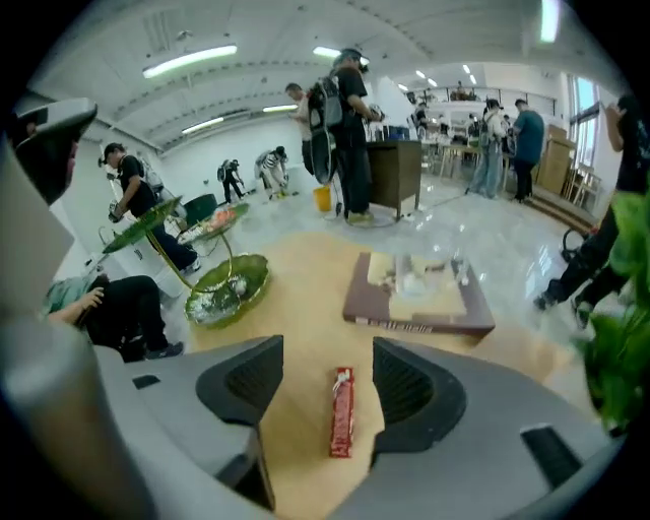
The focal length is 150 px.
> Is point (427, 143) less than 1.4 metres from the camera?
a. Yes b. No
b
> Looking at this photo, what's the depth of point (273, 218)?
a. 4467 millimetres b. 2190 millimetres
b
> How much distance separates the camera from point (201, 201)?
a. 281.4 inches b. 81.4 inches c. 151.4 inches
b
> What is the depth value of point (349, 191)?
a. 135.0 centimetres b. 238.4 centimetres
a
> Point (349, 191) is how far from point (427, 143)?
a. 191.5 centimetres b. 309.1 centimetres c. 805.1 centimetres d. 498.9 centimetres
b
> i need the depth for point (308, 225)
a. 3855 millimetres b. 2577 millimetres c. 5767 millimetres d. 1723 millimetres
d
